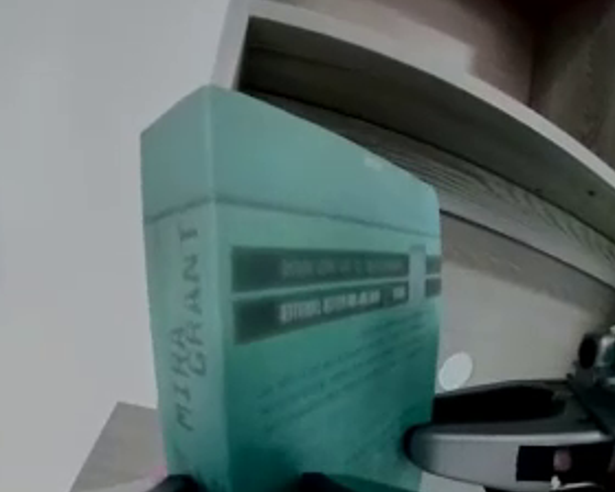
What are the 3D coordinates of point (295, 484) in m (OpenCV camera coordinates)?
(-0.001, 0.074, 0.087)

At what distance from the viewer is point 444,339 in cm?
36.2

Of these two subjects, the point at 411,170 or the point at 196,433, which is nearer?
the point at 196,433

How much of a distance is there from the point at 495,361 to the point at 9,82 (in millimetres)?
617

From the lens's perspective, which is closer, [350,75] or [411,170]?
[350,75]

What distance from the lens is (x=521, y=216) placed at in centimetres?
34.3

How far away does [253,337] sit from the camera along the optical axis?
0.268 ft

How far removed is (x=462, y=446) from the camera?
0.467 ft

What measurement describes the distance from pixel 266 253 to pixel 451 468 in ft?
0.491

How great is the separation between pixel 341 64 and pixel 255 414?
0.649ft

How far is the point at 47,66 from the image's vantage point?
246mm

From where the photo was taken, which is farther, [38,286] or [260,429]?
[38,286]

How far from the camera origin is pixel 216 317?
2.94 inches

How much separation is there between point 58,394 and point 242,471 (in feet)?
1.130

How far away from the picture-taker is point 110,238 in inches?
10.95

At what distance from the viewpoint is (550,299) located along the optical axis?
1.277 feet

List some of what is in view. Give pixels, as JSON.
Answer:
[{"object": "teal hardcover book", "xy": [306, 356]}]

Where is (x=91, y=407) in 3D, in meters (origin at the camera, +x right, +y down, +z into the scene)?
(-0.239, 0.173, 0.288)
